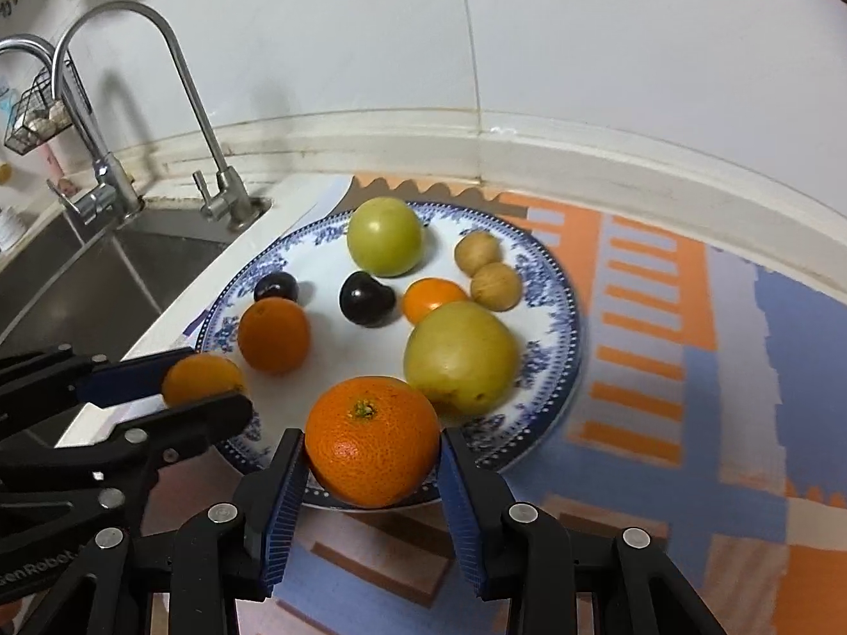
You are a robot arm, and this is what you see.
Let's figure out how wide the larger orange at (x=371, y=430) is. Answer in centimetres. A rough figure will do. 4 centimetres
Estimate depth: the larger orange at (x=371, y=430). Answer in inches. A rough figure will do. 4 inches
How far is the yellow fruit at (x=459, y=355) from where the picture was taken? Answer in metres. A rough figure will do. 0.15 metres
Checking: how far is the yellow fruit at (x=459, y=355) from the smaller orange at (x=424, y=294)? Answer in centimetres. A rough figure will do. 6 centimetres
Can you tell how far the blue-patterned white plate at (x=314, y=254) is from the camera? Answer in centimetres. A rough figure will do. 27 centimetres
